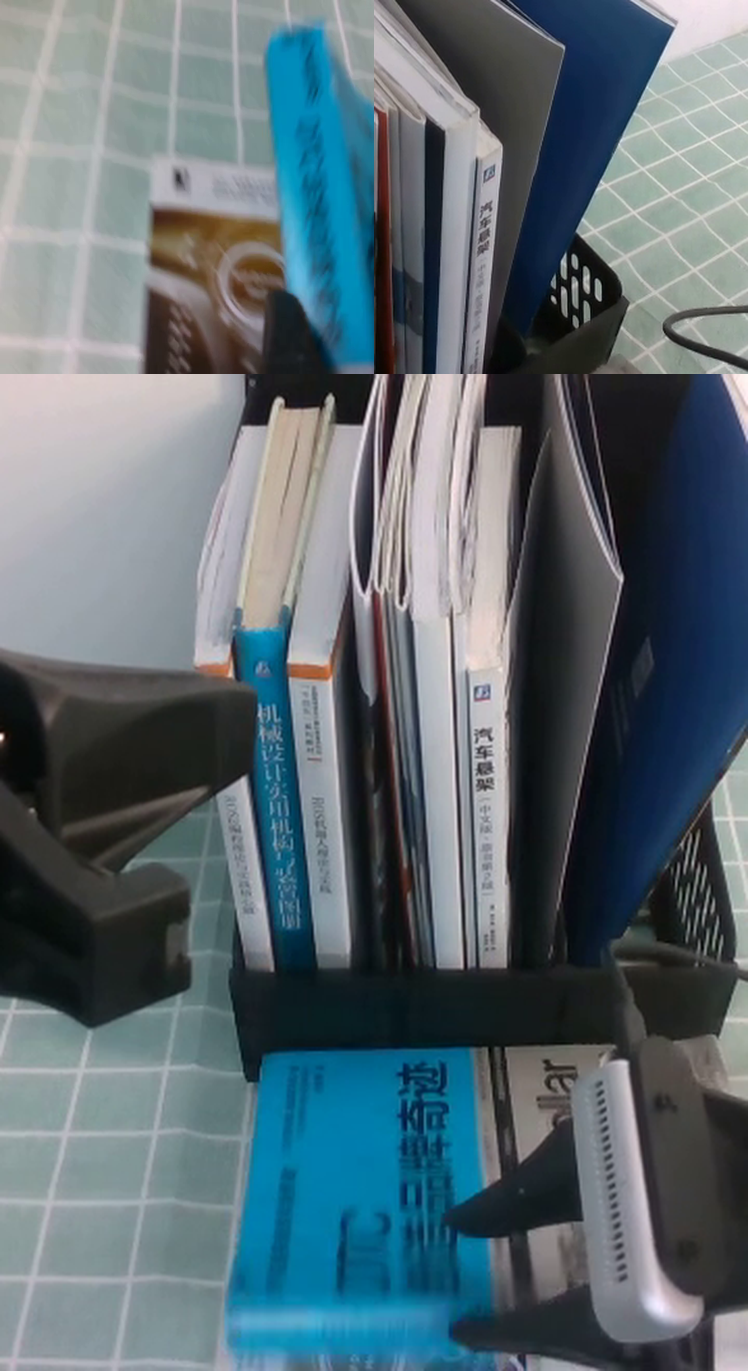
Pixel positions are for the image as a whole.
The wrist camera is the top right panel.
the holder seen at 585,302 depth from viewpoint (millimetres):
542
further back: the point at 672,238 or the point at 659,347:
point at 672,238
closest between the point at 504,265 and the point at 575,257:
point at 504,265
